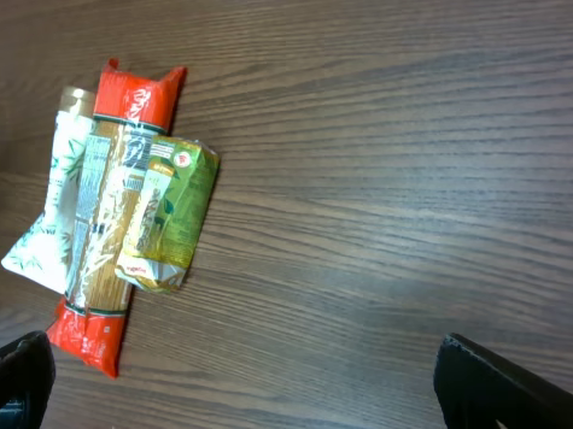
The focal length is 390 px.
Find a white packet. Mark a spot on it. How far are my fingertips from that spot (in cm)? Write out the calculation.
Where the fingertips would meet: at (242, 353), depth ≈ 9.5 cm
White packet: at (39, 258), depth ≈ 40.9 cm
Ahead = object depth - fingertip depth = 40.9 - 9.5 = 31.4 cm
Right of the fingertips ≈ -21.4 cm
Down from the fingertips ≈ 1.6 cm
Straight-line distance = √(ahead² + right² + down²) = √(31.4² + (-21.4)² + 1.6²) = 38.0 cm
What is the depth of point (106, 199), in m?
0.367
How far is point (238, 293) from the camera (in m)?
0.344
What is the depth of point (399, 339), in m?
0.286
